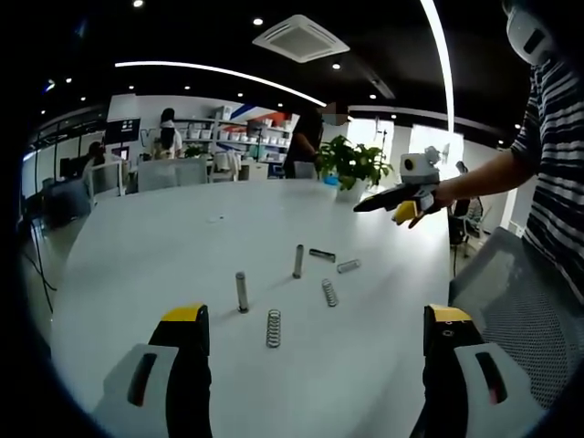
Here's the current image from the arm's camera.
**what's the real distance the spot at pixel (205, 275) to the spot at pixel (236, 106)**
Roughly 5.10 meters.

**Calculate the distance from the spot at pixel (463, 261) to the spot at pixel (323, 358).**
Roughly 3.06 meters.

**What's the camera depth reading for the spot at pixel (417, 318)?**
Roughly 0.24 meters.

**dist the spot at pixel (417, 318) to the spot at pixel (192, 135)?**
Roughly 4.82 meters.

**From this vantage point, how far off is the spot at pixel (236, 106)?**
Roughly 3.99 meters.

